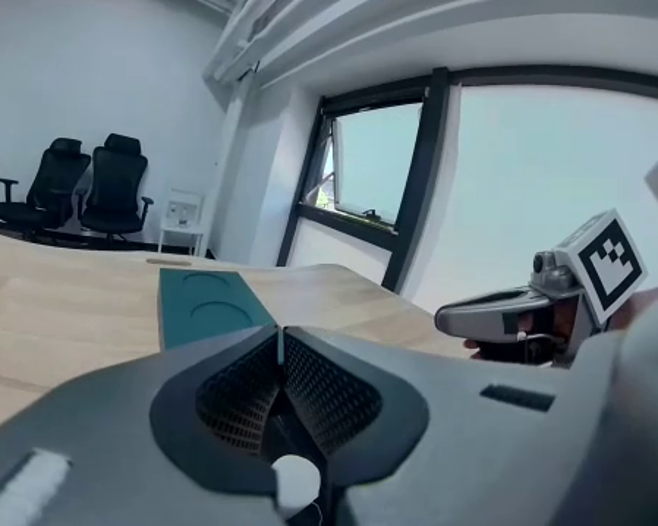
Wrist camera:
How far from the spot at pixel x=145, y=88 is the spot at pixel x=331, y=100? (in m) 1.82 metres
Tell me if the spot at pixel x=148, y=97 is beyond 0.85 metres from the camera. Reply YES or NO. YES
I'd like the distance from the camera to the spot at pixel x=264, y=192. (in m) 1.47 metres
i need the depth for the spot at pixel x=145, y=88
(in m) 1.23 metres
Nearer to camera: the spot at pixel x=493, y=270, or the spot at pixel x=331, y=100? The spot at pixel x=493, y=270
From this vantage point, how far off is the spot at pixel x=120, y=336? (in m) 0.23 metres
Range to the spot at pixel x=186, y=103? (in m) 1.57 metres
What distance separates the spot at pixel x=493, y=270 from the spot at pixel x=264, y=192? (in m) 1.41 metres
